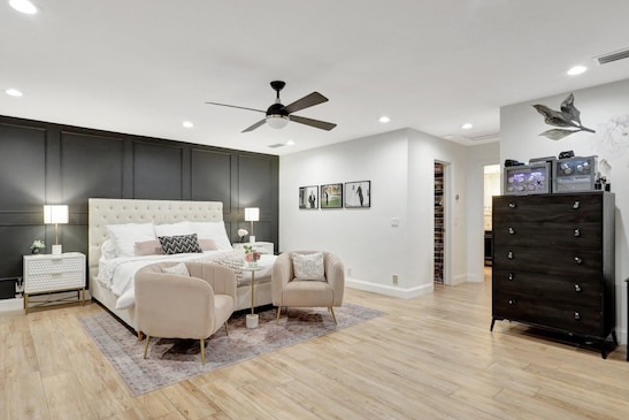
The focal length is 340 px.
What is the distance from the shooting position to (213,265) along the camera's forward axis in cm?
361

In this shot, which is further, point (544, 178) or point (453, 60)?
point (544, 178)

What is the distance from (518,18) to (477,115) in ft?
7.90

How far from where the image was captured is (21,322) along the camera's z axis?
3.91 metres

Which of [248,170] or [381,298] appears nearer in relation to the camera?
[381,298]

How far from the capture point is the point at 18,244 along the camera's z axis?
4.50 metres

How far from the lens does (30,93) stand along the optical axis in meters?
3.62

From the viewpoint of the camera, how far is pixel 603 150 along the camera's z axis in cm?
365

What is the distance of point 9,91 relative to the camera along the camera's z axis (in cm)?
355

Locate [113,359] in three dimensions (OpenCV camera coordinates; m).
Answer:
(-1.83, 1.36, 2.93)

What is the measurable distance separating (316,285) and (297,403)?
1715 mm

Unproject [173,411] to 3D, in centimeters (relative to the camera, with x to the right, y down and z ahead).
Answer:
(-96, 136, 217)

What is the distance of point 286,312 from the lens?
4.47m

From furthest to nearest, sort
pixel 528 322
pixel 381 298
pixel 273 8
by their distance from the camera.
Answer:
pixel 381 298
pixel 528 322
pixel 273 8

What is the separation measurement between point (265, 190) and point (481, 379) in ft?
18.2

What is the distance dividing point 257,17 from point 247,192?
4.92m

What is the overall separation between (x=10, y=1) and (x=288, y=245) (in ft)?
19.1

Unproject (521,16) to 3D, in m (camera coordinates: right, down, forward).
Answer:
(1.39, -1.30, 2.40)

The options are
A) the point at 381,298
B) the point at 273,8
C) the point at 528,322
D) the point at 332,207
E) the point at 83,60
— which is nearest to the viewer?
the point at 273,8

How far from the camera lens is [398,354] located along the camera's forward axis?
3164 mm

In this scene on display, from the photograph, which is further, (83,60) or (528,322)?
(528,322)

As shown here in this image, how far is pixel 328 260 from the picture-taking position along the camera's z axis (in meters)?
4.19

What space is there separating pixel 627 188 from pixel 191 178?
19.8ft
